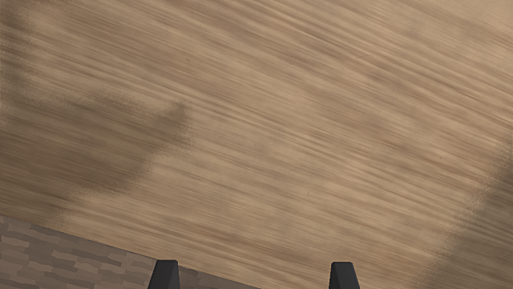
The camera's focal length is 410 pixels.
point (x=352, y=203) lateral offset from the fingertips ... 12.2 cm to the right
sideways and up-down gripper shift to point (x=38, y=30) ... 22.6 cm to the left / 2.9 cm up
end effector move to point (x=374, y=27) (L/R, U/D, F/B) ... 12.7 cm to the right / 2.9 cm up / 34.6 cm forward
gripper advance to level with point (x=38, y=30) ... 32.3 cm
